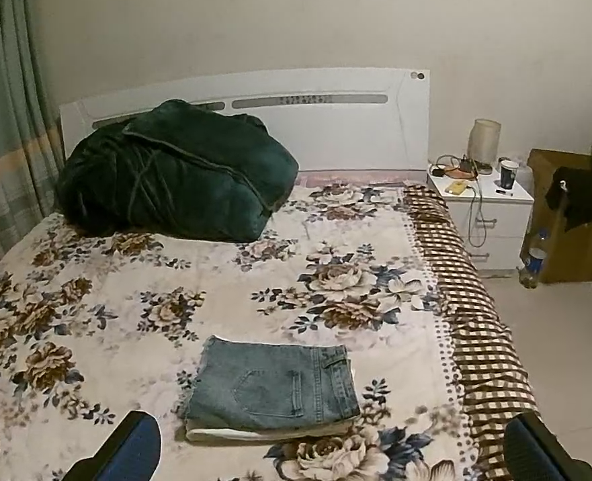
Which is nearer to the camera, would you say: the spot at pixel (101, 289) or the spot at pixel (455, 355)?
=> The spot at pixel (455, 355).
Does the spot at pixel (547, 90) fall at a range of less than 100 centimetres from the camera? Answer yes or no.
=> No.
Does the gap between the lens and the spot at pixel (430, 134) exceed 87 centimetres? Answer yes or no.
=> Yes.
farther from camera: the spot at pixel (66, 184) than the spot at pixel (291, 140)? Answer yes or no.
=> No.
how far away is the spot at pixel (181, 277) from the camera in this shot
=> 124 centimetres.
